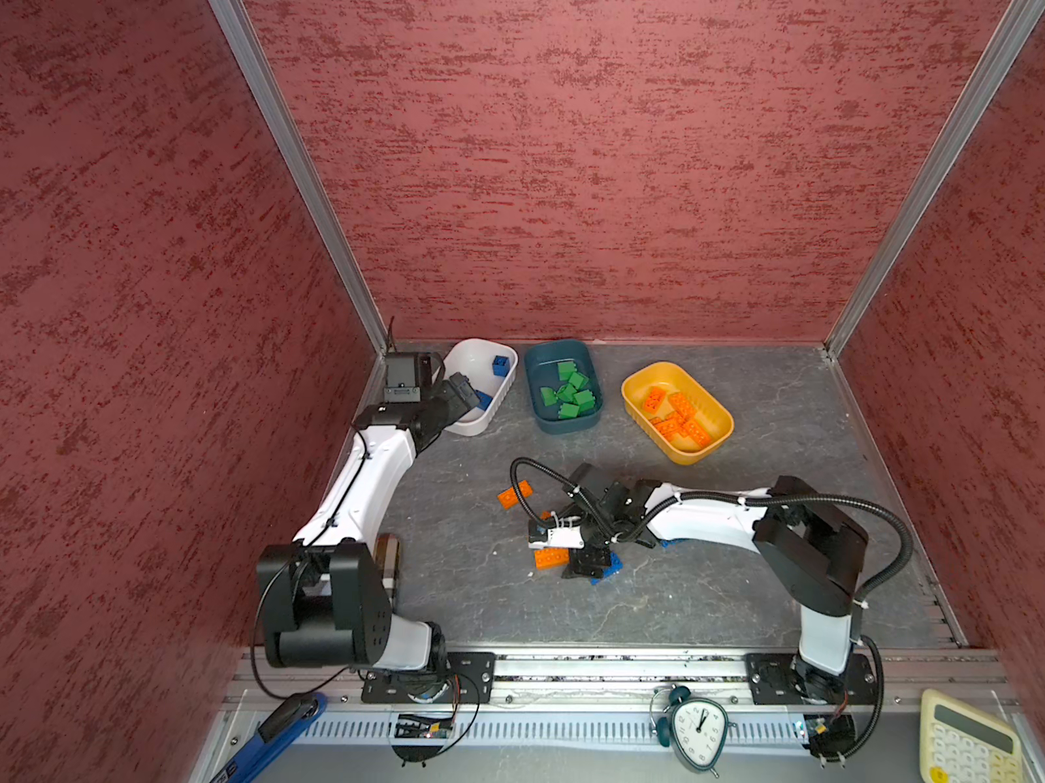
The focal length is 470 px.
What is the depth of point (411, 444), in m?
0.601
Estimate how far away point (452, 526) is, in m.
0.932
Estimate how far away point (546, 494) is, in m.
0.972
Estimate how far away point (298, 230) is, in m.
0.925
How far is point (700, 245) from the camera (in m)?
1.039
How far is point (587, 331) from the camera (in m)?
1.247
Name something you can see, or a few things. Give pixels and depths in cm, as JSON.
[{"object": "orange lego", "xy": [687, 410], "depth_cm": 108.0}, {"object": "orange lego", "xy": [671, 431], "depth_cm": 104.5}, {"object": "dark teal plastic bin", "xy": [567, 396], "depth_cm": 110.4}, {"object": "blue utility knife", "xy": [288, 721], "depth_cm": 68.2}]
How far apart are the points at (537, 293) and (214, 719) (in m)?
0.965
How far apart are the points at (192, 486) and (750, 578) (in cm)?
90.6
